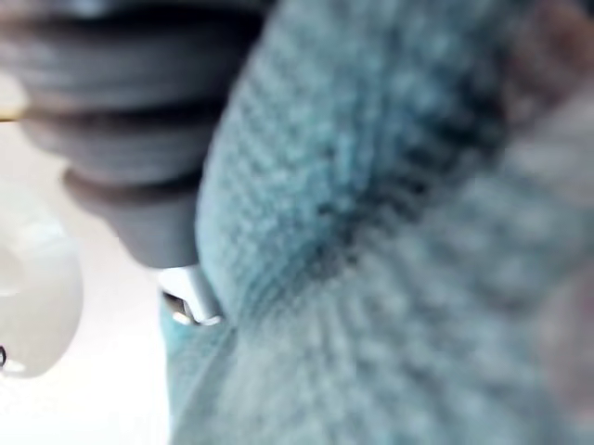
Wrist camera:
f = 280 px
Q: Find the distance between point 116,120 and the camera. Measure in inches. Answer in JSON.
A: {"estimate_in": 2.5}
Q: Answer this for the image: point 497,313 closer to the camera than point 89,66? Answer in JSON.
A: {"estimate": true}
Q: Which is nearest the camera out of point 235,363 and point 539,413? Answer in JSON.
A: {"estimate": "point 539,413"}
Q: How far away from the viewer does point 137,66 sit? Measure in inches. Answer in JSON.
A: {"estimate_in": 2.2}
